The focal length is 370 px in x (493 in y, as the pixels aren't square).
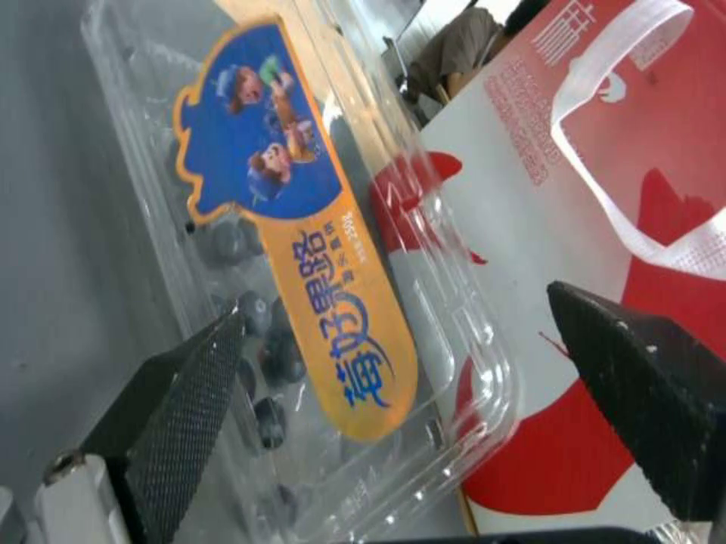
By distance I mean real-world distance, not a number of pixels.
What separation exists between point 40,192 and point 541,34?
340 mm

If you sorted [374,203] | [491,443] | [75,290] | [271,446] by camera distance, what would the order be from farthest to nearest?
[374,203]
[491,443]
[271,446]
[75,290]

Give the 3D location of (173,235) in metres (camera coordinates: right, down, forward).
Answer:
(-0.092, -0.015, 0.181)

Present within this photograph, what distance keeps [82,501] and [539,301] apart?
270 millimetres

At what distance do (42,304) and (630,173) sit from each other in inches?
12.16

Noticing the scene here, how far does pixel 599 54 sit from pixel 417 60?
1717mm

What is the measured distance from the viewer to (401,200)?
1.180 feet

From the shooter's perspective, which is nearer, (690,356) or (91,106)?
(690,356)

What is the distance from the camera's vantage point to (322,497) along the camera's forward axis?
18.3 cm

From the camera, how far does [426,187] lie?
0.341 metres

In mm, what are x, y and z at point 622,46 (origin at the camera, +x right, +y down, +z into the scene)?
(153, -101, 213)

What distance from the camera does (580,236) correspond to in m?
0.253

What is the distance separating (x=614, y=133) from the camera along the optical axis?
0.799ft

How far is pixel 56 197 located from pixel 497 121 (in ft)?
0.973

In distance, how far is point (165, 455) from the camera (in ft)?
0.245

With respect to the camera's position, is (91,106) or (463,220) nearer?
(91,106)

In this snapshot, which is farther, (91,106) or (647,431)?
(91,106)

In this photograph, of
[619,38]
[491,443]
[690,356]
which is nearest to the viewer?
[690,356]

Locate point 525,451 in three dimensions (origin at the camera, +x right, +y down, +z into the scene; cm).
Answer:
(11.8, 9.5, 26.4)

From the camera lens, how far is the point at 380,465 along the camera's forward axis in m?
0.225

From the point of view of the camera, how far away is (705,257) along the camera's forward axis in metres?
0.167

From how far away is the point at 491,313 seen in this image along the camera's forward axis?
28.7 centimetres

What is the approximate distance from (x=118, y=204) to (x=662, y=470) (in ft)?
0.662
